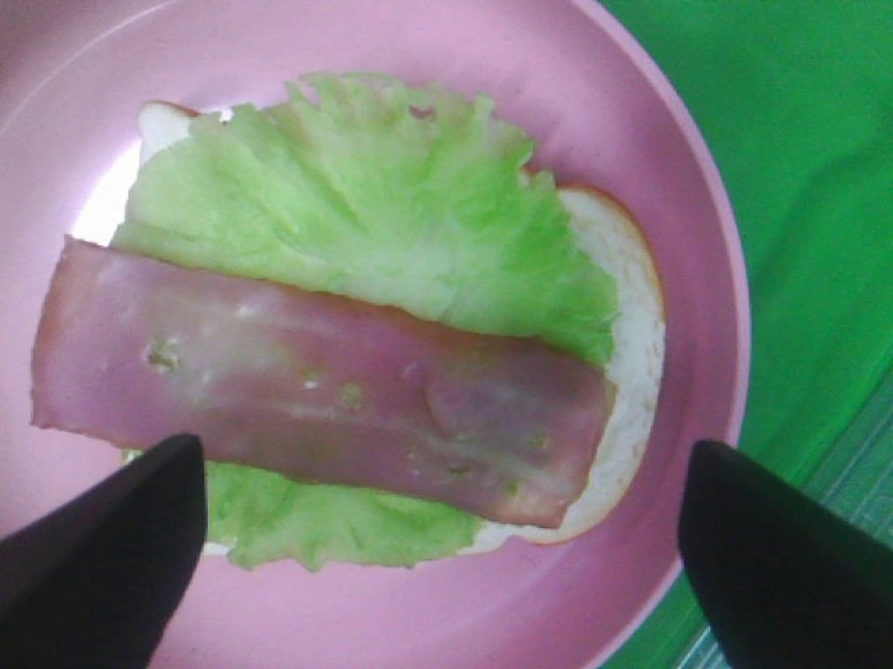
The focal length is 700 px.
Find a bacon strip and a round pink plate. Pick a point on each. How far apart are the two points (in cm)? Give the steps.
Bacon strip: at (311, 386), depth ≈ 15.4 cm
Round pink plate: at (565, 73), depth ≈ 16.9 cm
Difference in the image plane ≈ 9.5 cm
Depth difference = 16.9 - 15.4 = 1.5 cm
Distance = √(difference in the image plane² + depth difference²) = √(9.5² + 1.5²) = 9.6 cm
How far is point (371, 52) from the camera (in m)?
0.17
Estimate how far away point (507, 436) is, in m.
0.16
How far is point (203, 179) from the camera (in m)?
0.15
